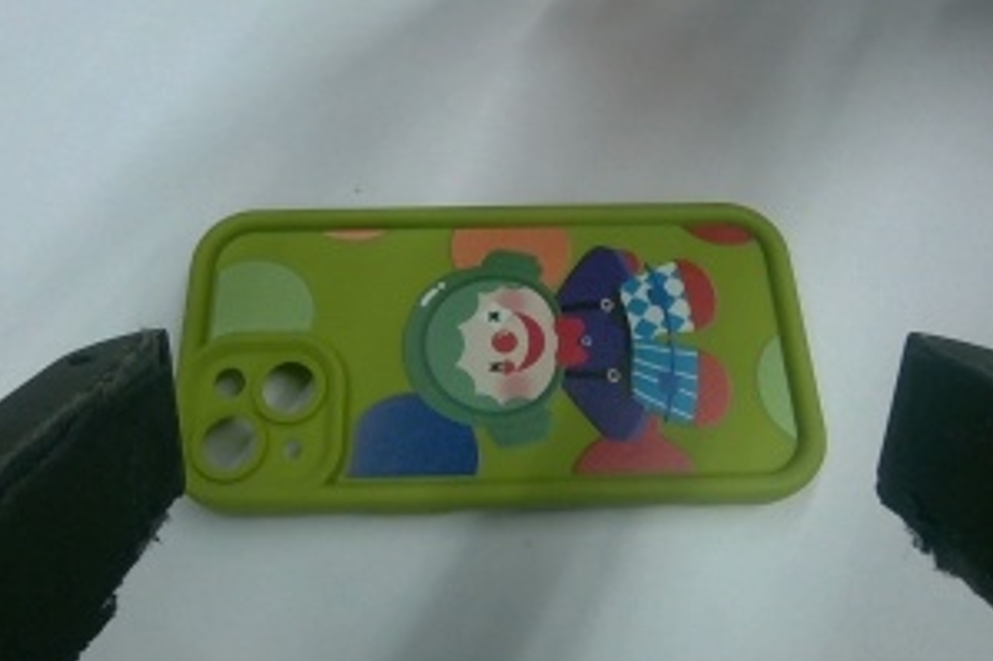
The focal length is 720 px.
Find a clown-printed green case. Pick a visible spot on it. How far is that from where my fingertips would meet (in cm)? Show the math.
Where the fingertips would meet: at (526, 356), depth ≈ 11.4 cm
Clown-printed green case: at (546, 353), depth ≈ 17.3 cm
Ahead = object depth − fingertip depth = 17.3 − 11.4 = 5.9 cm
Right of the fingertips ≈ 1.0 cm
Down from the fingertips ≈ 0.3 cm
Total distance = √(ahead² + right² + down²) = √(5.9² + 1.0² + 0.3²) = 6.0 cm
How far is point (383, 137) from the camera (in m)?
0.209
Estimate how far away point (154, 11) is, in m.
0.227
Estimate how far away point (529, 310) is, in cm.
17.7
